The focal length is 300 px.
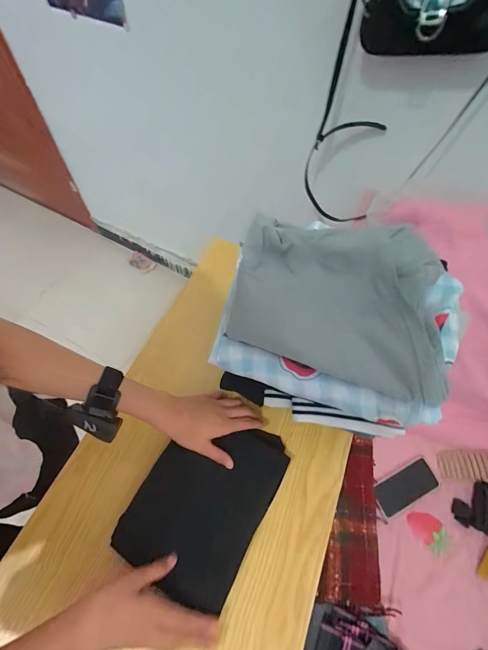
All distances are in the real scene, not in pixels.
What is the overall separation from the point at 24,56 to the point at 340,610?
1850 millimetres

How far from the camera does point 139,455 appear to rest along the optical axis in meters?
0.46

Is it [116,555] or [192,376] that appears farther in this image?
[192,376]

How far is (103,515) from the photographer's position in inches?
17.05

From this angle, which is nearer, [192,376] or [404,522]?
[192,376]

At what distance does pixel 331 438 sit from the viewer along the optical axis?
19.47 inches

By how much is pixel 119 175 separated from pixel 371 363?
1384 millimetres

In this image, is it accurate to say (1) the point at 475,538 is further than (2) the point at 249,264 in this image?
Yes

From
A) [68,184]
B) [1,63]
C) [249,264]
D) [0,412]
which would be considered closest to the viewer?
[249,264]

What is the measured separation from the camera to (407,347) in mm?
320

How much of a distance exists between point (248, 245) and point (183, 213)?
936 mm

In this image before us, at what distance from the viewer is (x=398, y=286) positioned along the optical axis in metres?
0.35

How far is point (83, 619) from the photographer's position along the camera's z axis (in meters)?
0.31

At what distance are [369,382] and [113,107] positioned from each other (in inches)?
50.81

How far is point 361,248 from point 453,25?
0.41 m

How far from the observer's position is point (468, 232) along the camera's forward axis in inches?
23.52

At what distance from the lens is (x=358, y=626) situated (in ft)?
1.92

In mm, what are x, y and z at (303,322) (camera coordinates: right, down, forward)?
(71, -3, 362)

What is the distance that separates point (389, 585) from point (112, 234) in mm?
1822

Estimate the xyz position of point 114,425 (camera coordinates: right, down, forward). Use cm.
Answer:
(-17.1, 13.3, 40.2)

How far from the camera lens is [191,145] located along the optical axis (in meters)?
1.01

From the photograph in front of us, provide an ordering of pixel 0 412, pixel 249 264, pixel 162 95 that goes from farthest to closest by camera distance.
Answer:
pixel 162 95, pixel 0 412, pixel 249 264

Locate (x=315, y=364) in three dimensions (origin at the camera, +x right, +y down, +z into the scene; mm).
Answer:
(81, 44, 342)
